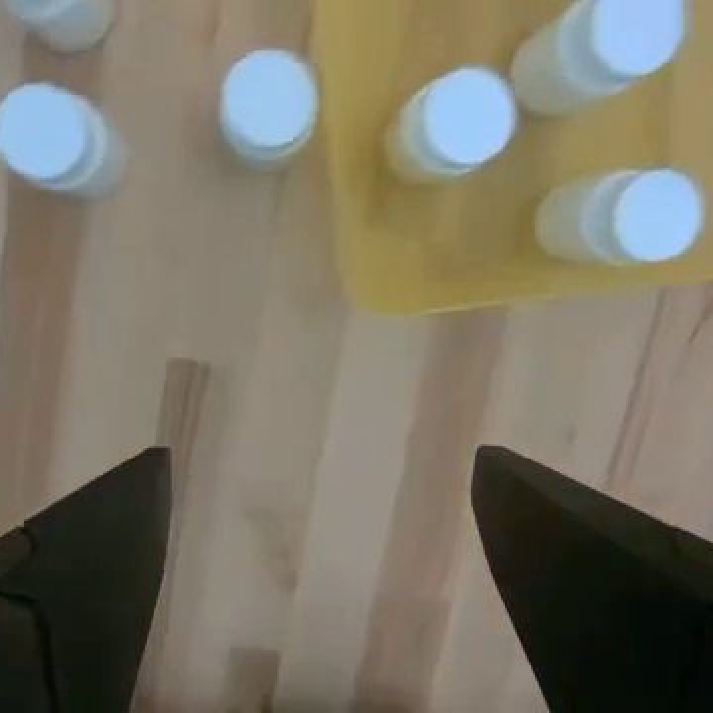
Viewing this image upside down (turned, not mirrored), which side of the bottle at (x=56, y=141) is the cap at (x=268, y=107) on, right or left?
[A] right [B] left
B
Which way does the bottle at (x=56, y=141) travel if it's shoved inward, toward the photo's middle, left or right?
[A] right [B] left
A
